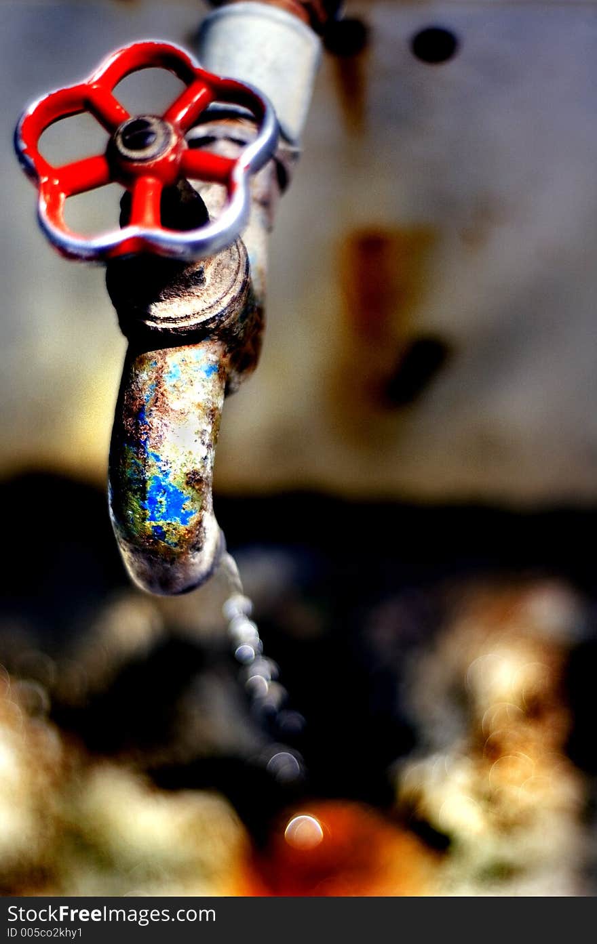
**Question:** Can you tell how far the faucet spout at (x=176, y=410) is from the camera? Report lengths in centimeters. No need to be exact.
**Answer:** 22 cm

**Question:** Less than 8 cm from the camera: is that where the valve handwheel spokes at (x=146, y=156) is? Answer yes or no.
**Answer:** no

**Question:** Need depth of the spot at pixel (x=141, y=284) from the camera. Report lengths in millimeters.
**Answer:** 211 mm

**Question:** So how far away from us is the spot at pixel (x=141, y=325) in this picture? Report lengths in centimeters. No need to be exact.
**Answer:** 21 cm

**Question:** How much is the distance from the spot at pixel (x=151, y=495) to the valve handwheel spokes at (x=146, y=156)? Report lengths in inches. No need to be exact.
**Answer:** 3 in

